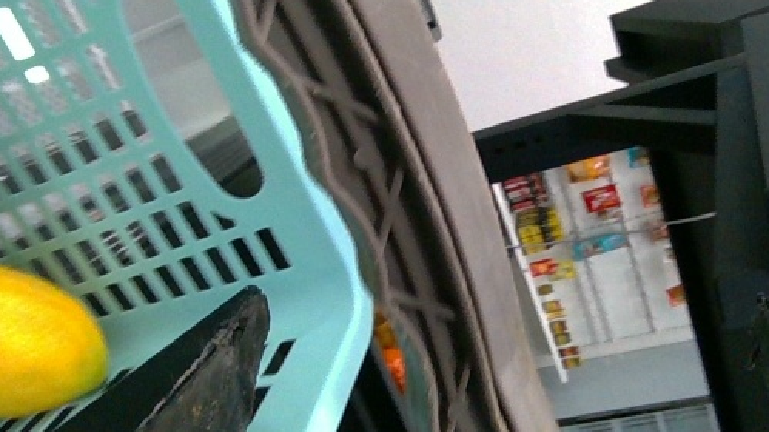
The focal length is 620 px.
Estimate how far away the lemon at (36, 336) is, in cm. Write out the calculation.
True size: about 6.3 cm
Edge pixels: (36, 275), (36, 414)
Apparent size = 414 - 275 = 139 px
Depth = focal length * true size / apparent size = 620 * 6.3 / 139 = 28.1 cm
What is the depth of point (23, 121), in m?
0.292
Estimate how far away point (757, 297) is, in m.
0.296
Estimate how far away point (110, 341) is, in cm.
32.9
